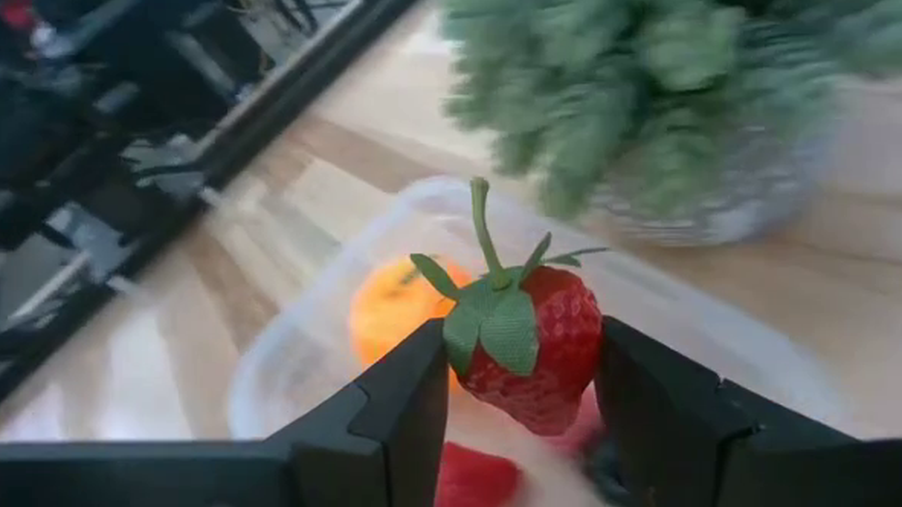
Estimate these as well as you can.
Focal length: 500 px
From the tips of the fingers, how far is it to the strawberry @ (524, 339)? Approximately 2.4 cm
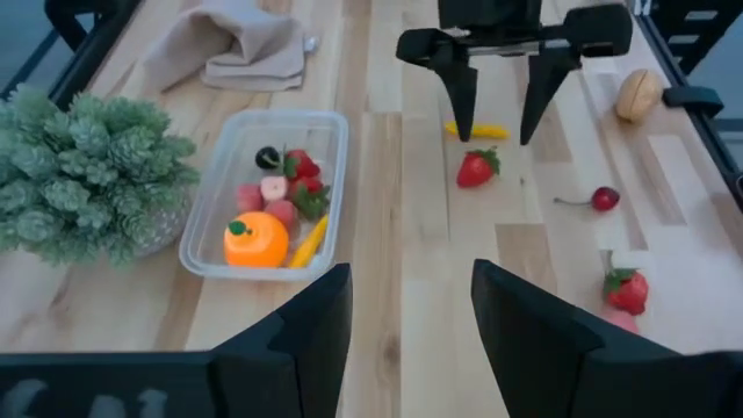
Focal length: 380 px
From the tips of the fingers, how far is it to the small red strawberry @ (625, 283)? Approximately 26.0 cm
